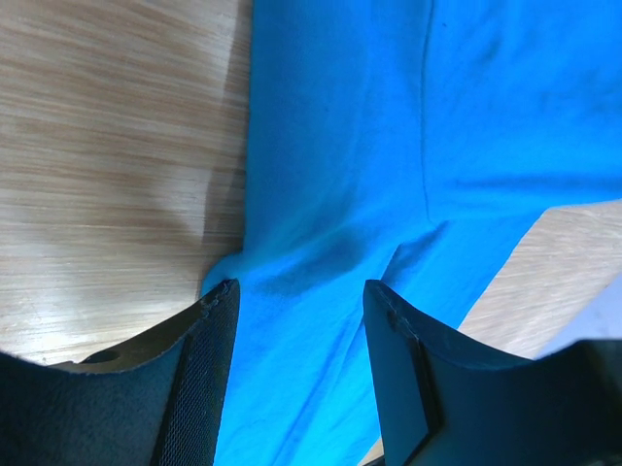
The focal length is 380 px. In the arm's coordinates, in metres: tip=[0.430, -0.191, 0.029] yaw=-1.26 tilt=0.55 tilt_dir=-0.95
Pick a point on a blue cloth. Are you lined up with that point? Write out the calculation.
Blue cloth: pixel (420, 128)
Spot straight below the gripper: (290, 264)
Offset right in the image ≈ 0.057 m
Offset up in the image ≈ 0.047 m
Image right, in the arm's axes = (cos(yaw), sin(yaw)) = (cos(-1.26), sin(-1.26)) = (0.306, -0.952)
Image up, in the arm's axes = (-sin(yaw), cos(yaw)) = (0.952, 0.306)
Move = offset right × image right + offset up × image up = 0.057 × (0.306, -0.952) + 0.047 × (0.952, 0.306) = (0.062, -0.040) m
Target = tip + move = (0.430, -0.191) + (0.062, -0.040) = (0.492, -0.231) m
Length of the move = √(0.062² + (-0.040)²) = 0.074 m
Lined up (within 0.02 m)? 0.074 ≥ 0.02, so no
